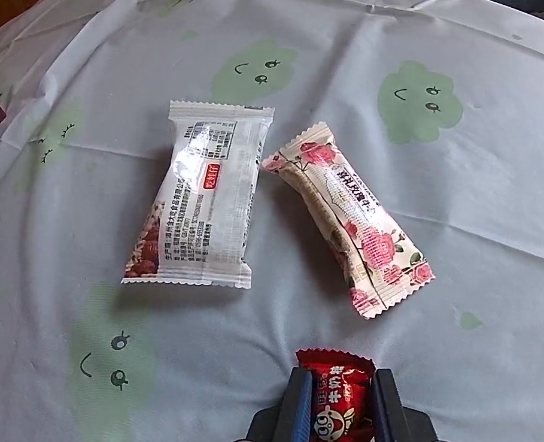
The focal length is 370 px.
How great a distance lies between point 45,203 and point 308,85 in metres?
0.15

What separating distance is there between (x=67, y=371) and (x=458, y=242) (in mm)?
168

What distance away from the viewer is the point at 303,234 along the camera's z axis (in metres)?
0.14

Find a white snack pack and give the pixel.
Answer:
(202, 199)

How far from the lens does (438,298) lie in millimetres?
121

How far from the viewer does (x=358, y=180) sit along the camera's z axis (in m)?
0.14

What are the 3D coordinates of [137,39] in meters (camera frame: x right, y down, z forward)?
(-0.107, -0.140, 0.246)

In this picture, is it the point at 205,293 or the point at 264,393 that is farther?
the point at 205,293

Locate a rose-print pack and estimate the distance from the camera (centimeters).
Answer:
[355, 217], 12.9 centimeters

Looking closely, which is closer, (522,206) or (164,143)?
(522,206)

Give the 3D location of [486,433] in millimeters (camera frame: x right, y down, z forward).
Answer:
(70, 70, 92)

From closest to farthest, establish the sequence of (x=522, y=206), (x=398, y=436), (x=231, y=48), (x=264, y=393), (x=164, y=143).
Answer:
(x=398, y=436) < (x=264, y=393) < (x=522, y=206) < (x=164, y=143) < (x=231, y=48)

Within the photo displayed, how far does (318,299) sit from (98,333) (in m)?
0.09

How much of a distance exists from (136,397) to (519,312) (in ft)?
0.49

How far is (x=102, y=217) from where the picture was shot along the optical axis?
0.16 m

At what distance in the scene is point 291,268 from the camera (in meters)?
0.14

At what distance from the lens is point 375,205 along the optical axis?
0.434ft

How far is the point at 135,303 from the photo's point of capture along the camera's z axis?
0.452 feet

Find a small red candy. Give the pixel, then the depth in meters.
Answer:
[340,406], 0.099 meters

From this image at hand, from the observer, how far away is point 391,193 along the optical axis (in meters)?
0.15
